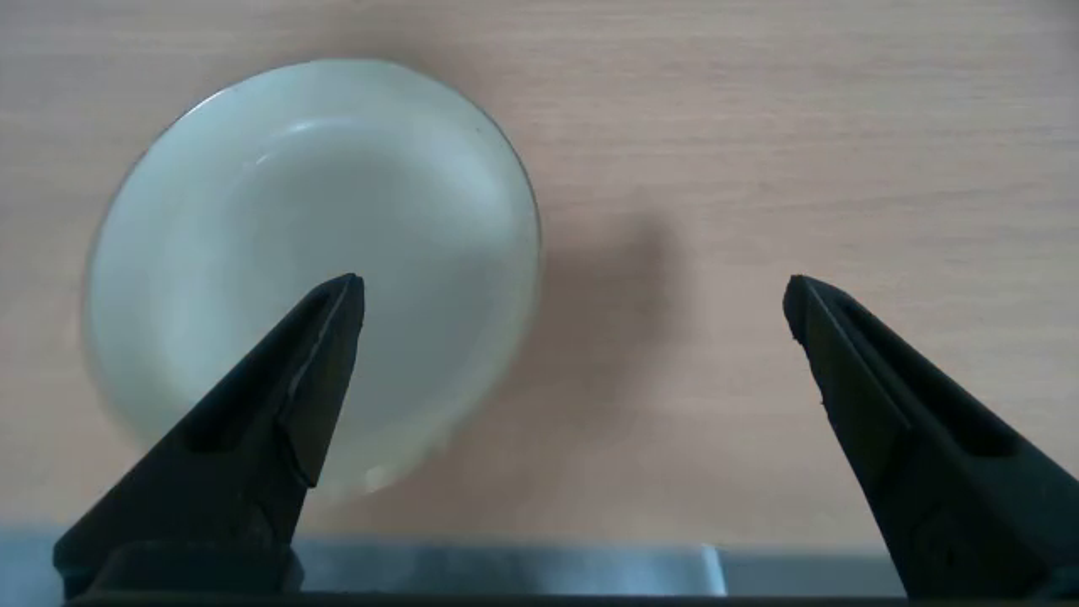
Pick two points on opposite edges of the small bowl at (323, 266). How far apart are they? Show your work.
Physical size ≈ 13.9 cm
Edge pixels: (109, 211), (530, 321)
Size in the image = √((530 − 109)² + (321 − 211)²) = 435 px
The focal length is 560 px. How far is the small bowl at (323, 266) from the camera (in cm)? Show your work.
Distance from the camera = focal length × physical size ÷ size in the image = 560 × 13.9 ÷ 435 = 17.9 cm
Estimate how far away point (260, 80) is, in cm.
18.2
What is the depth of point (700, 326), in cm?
17.5
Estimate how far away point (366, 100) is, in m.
0.20
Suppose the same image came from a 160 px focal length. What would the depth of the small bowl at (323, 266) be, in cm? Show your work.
Distance from the camera = focal length × physical size ÷ size in the image = 160 × 13.9 ÷ 435 = 5.1 cm
